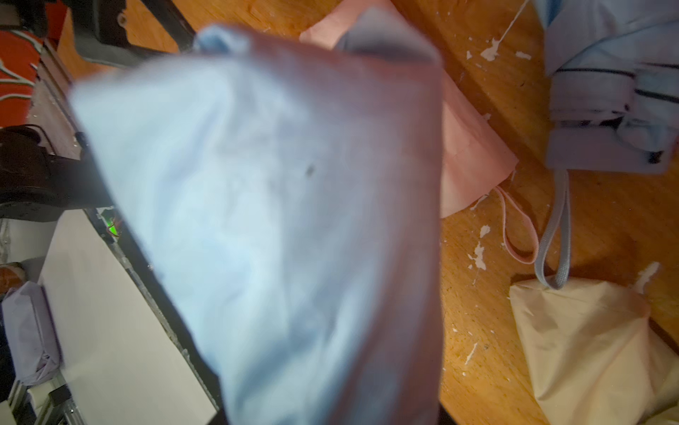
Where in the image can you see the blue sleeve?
[257, 220]

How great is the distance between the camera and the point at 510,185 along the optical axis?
177 mm

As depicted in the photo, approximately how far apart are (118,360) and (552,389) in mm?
591

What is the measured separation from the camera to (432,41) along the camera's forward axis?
189mm

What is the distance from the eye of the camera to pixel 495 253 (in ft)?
0.603

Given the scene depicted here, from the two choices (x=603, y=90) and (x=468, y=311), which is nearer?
(x=603, y=90)

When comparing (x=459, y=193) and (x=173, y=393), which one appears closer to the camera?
(x=459, y=193)

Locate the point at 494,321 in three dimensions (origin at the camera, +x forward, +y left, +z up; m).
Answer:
(0.188, -0.128, -0.084)

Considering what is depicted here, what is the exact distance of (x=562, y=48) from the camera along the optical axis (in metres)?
0.138

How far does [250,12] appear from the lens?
0.253m

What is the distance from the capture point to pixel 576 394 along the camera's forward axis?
0.149 metres

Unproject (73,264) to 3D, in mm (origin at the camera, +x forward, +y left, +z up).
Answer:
(445, 486, -100)

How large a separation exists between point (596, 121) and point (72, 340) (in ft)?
2.650

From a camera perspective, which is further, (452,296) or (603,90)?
(452,296)

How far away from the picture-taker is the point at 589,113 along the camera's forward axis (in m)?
0.132

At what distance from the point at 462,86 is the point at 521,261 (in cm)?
12.9

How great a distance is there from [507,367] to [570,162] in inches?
5.86

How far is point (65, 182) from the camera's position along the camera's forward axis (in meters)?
0.289
